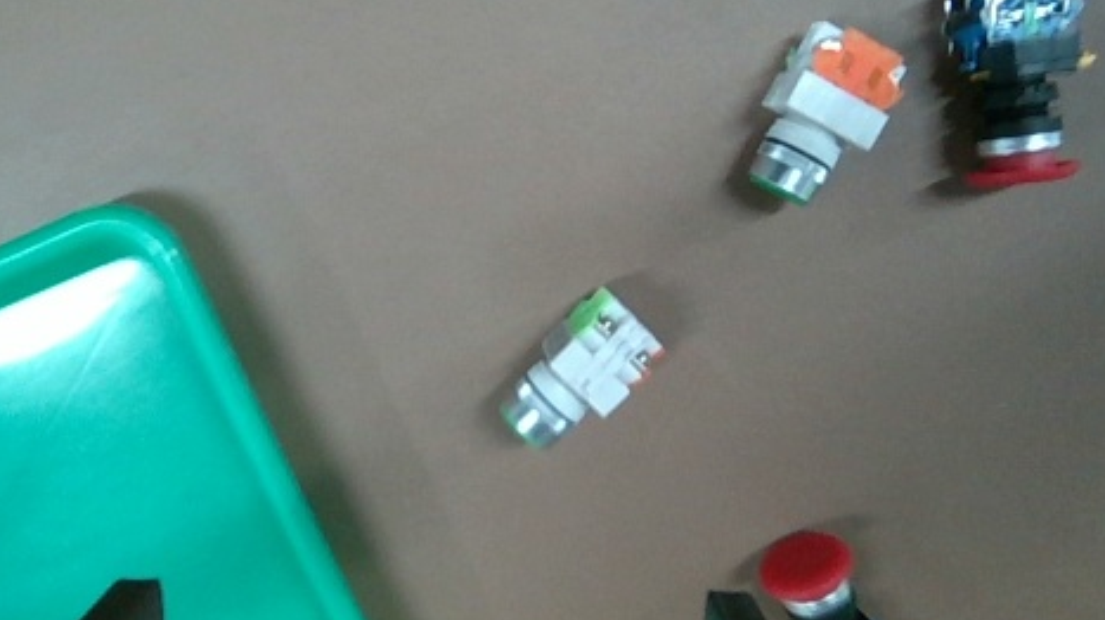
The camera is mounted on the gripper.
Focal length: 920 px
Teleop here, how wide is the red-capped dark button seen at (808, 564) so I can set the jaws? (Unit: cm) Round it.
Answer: That'd be about 4 cm.
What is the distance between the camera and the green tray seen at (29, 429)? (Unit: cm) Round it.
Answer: About 38 cm.
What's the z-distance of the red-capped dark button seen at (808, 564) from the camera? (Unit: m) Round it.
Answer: Close to 0.37 m.
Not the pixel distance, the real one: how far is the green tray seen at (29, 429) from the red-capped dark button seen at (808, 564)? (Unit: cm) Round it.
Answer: Around 32 cm, point to point.
